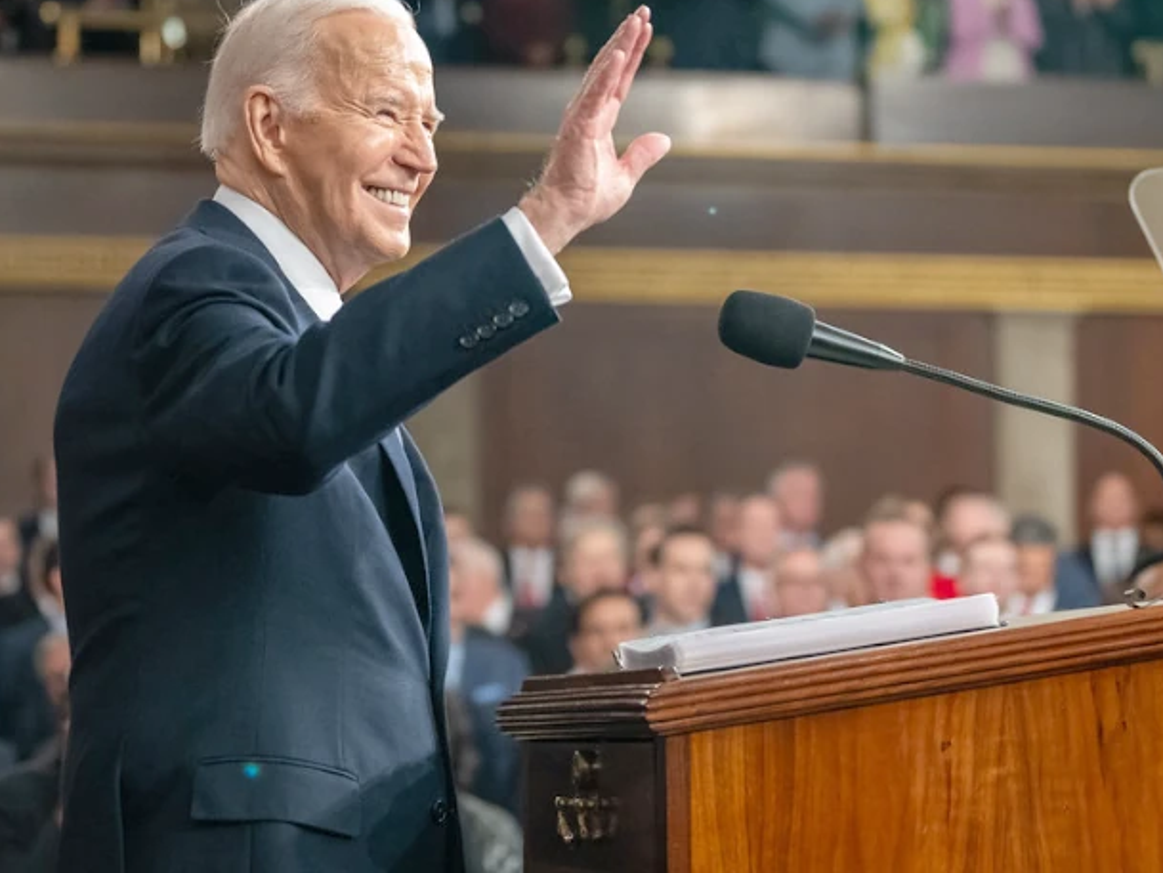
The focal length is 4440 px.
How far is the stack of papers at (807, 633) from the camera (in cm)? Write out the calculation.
Endpoints: (618, 662), (997, 609)
Real size ~ 29.6 cm
Apparent size = sqrt((997 - 618)**2 + (662 - 609)**2) = 383 px
Distance = focal length * real size / apparent size = 4440 * 29.6 / 383 = 343.1 cm
